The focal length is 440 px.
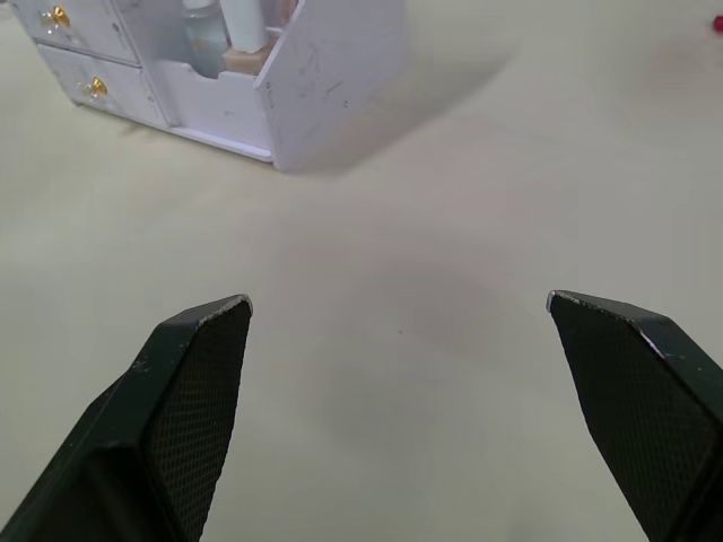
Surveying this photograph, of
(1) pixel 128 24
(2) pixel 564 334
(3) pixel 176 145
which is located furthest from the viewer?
(3) pixel 176 145

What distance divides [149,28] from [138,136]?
0.10 meters

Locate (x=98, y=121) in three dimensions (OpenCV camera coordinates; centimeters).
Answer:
(-24.3, -13.4, 40.7)

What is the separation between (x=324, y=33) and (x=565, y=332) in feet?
0.92

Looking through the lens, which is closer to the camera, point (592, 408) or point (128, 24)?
point (592, 408)

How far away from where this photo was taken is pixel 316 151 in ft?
1.09

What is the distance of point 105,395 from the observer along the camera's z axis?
0.06 metres

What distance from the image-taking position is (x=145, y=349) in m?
0.07

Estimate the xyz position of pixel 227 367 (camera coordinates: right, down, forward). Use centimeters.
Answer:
(-2.6, 1.9, 8.4)

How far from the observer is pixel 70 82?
0.41 m

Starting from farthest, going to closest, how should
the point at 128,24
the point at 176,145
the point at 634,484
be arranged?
the point at 176,145 → the point at 128,24 → the point at 634,484

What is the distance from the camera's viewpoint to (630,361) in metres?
0.07

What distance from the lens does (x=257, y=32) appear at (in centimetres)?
28.0

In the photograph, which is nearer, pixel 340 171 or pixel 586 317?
pixel 586 317

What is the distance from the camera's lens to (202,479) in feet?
0.23

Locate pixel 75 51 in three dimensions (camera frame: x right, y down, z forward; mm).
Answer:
(-239, -179, 366)

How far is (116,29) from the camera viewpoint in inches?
12.15

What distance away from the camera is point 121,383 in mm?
61

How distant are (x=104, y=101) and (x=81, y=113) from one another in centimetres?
4.7

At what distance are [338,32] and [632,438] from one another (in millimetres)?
316

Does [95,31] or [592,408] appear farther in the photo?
[95,31]

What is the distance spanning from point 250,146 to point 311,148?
1.76 inches
